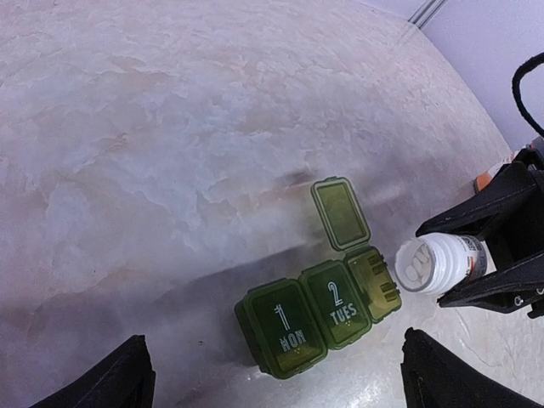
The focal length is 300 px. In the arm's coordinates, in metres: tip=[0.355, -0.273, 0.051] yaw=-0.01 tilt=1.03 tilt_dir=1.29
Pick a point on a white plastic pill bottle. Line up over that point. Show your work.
White plastic pill bottle: at (433, 261)
Going straight down, the gripper lands at: (251, 354)
Error right in the picture ≈ 0.069 m
Error up in the picture ≈ 0.034 m
Picture right, in the arm's axes = (cos(yaw), sin(yaw)) = (cos(-0.01), sin(-0.01)) = (1.000, -0.010)
Picture up, in the arm's axes = (-sin(yaw), cos(yaw)) = (0.010, 1.000)
Move = error right × picture right + error up × picture up = 0.069 × (1.000, -0.010) + 0.034 × (0.010, 1.000) = (0.069, 0.033) m
Target = tip + move = (0.355, -0.273) + (0.069, 0.033) = (0.424, -0.240) m
Length of the move = √(0.069² + 0.033²) = 0.076 m
Already lined up (within 0.02 m)? 0.076 ≥ 0.02, so no
